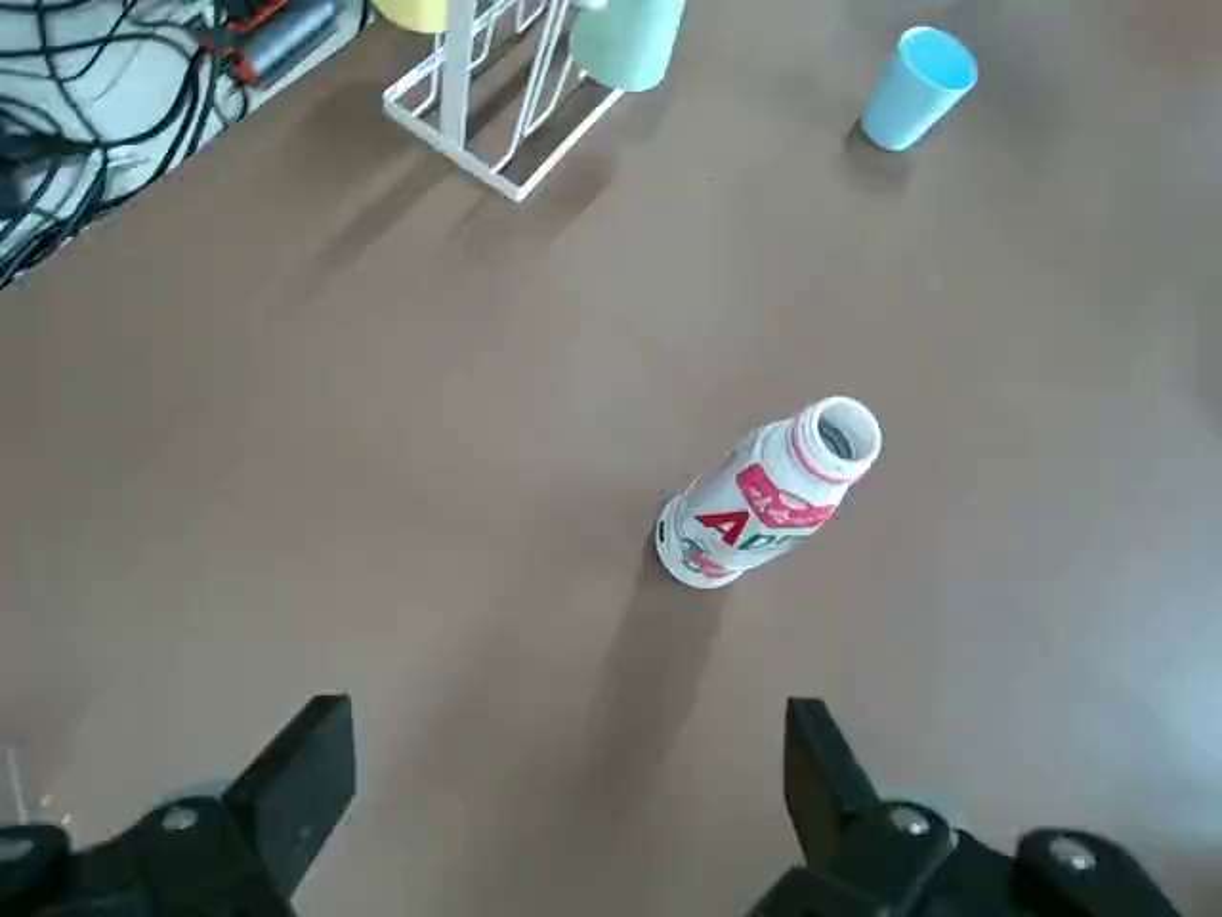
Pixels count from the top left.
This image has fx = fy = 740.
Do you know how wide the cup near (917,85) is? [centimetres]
6.7 centimetres.
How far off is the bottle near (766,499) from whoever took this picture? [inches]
14.7 inches.
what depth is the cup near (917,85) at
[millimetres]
643 millimetres.
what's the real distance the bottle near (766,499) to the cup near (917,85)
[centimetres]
48.2 centimetres.
